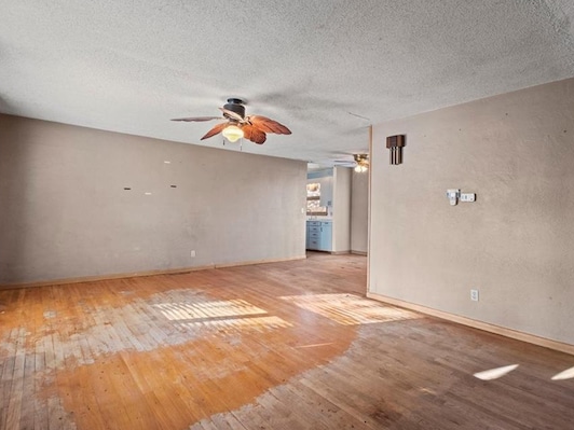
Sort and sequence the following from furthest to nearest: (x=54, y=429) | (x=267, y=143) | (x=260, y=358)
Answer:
(x=267, y=143) > (x=260, y=358) > (x=54, y=429)

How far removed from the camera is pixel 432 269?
3.61 meters

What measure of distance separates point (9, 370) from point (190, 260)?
12.4ft

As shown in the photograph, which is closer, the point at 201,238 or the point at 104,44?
the point at 104,44

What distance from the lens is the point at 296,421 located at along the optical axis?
69.3 inches

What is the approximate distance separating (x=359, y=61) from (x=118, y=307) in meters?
3.79

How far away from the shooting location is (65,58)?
2.68 meters

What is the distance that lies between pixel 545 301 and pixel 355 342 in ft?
5.83

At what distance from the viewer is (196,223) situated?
622cm

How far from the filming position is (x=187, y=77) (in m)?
2.96

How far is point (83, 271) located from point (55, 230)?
749mm

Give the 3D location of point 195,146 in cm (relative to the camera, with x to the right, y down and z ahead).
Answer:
(-177, -136, 616)

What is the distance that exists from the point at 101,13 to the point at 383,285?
3967mm

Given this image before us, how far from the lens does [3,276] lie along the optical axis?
4556mm

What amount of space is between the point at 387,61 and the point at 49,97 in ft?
12.4

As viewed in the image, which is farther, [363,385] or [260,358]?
[260,358]

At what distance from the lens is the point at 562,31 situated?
1.97 metres

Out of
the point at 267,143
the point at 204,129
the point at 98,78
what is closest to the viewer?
the point at 98,78

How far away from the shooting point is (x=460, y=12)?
72.7 inches

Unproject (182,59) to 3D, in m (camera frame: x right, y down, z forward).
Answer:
(-0.86, -1.30, 2.62)

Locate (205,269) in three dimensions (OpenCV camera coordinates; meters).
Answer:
(-1.60, 1.09, 6.26)

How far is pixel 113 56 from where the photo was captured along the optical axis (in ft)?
8.55

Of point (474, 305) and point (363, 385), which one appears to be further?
point (474, 305)
